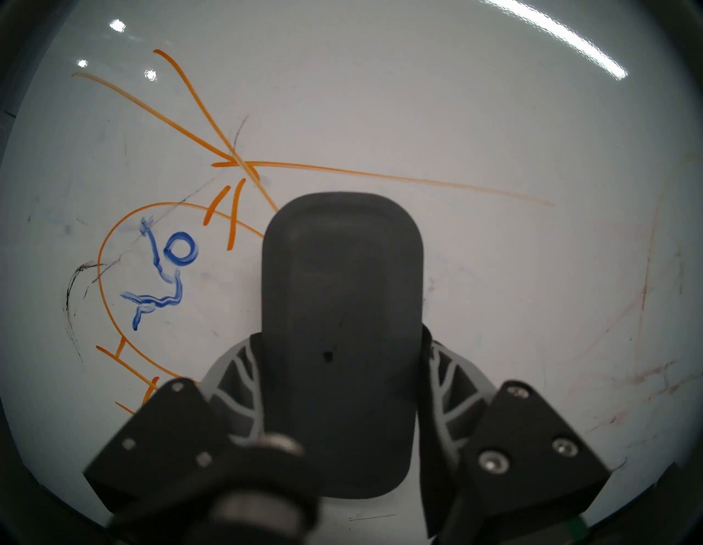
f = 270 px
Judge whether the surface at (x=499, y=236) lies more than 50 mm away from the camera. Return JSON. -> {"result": true}
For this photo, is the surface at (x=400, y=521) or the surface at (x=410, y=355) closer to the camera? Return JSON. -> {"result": "surface at (x=410, y=355)"}
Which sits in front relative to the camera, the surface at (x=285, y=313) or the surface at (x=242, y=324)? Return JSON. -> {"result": "surface at (x=285, y=313)"}
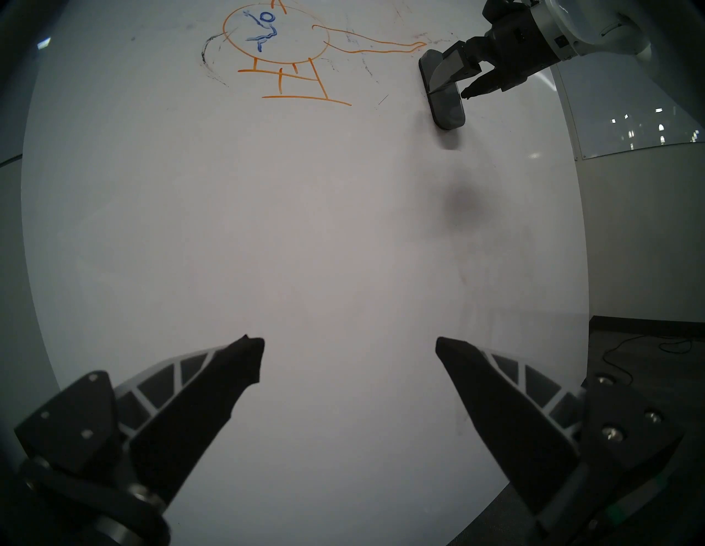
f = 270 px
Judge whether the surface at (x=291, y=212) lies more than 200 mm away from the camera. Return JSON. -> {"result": true}
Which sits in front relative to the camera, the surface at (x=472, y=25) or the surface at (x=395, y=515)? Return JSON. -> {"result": "surface at (x=395, y=515)"}
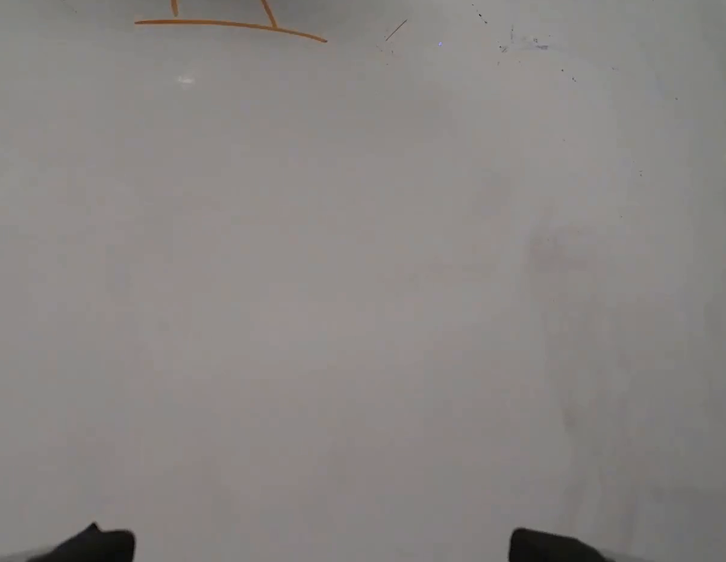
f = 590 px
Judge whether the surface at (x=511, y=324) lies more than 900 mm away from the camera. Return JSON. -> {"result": false}
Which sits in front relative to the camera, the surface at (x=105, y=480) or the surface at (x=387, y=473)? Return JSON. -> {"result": "surface at (x=105, y=480)"}
